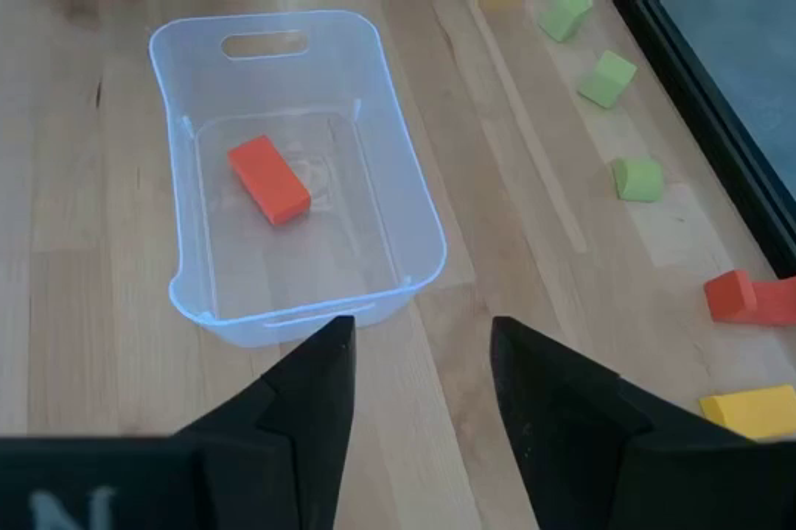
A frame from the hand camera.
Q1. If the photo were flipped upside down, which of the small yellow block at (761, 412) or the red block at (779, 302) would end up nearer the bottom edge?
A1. the red block

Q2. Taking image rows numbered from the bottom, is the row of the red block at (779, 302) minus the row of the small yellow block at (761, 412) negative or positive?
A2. positive

